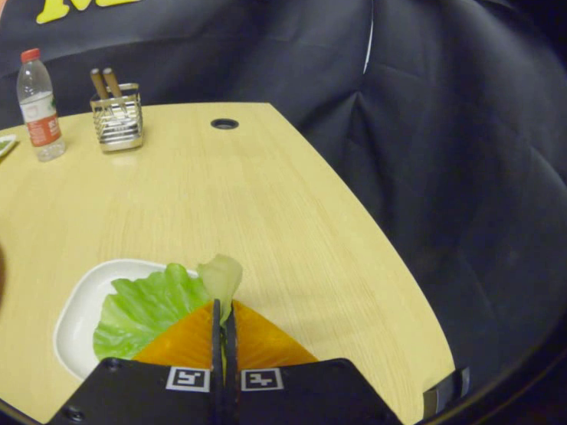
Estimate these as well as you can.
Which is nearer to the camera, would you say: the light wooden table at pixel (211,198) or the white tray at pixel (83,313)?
the white tray

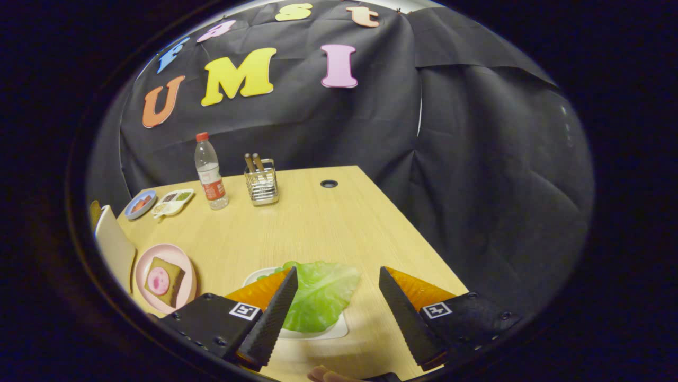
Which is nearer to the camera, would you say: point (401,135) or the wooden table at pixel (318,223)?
the wooden table at pixel (318,223)

